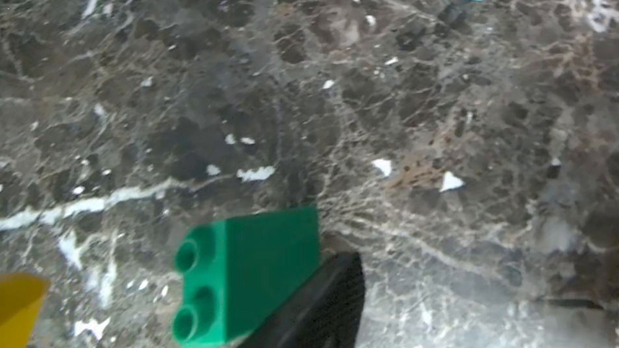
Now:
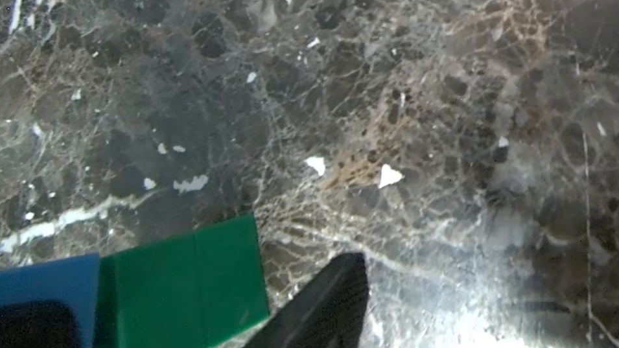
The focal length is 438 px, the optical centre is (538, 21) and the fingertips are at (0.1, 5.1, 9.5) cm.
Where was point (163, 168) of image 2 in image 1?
[228, 157]
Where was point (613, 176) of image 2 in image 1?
out of view
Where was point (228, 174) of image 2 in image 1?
[295, 167]
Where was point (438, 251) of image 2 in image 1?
[489, 250]
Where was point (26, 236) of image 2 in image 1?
[72, 209]
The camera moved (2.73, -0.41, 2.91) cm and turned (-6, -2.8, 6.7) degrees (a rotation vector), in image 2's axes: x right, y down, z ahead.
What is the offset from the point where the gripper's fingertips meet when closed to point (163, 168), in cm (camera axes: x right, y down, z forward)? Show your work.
In image 1: (228, 157)
Lens distortion: small
With the camera's turn undone = (228, 157) rotated by (6, 2.8, -6.7) degrees = (282, 136)
Disparity in x = 282 - 163 = 119 px
Pixels from centre = 282 - 538 = -256 px
Depth = (focal length * move right - pixels from centre * move ahead) / disparity = (438 * 2.73 - (-256) * 2.91) / 119 = (1195.74 - (-744.96)) / 119 = 1940.7 / 119 = 16.3 cm
Right of the camera ~ -14.0 cm
Down from the camera ~ 5.1 cm
From the fingertips = (right, down, depth) - fingertips = (-14.0, 5.1, 16.3) - (0.1, 5.1, 9.5) = (-14.1, 0.0, 6.8) cm
Between the fingers? no
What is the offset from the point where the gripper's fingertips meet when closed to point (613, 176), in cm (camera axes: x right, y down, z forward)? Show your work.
In image 1: out of view, so can't triangulate
Depth by eye ~ 11.2 cm
Right of the camera ~ 1.9 cm
Down from the camera ~ 3.7 cm
From the fingertips = (right, down, depth) - fingertips = (1.9, 3.7, 11.2) - (0.1, 5.1, 9.5) = (1.8, -1.4, 1.7) cm
Between the fingers? no
